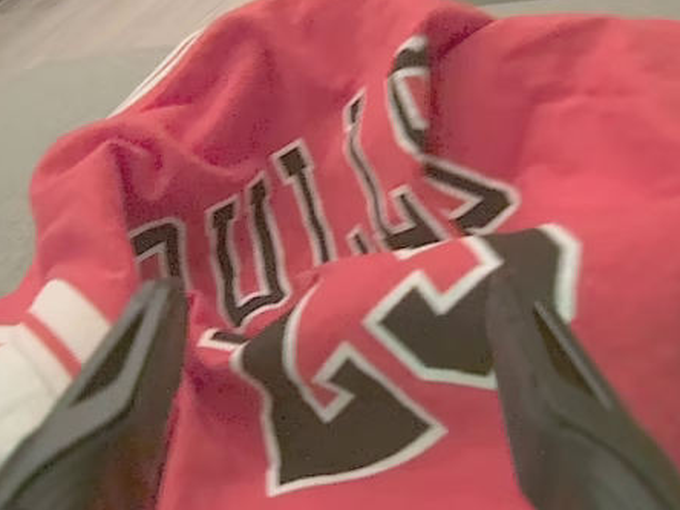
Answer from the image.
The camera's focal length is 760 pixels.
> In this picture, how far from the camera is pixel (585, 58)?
0.204 m
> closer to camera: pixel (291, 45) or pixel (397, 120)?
Pixel (397, 120)
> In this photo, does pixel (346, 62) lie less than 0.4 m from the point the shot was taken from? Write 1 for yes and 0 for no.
1
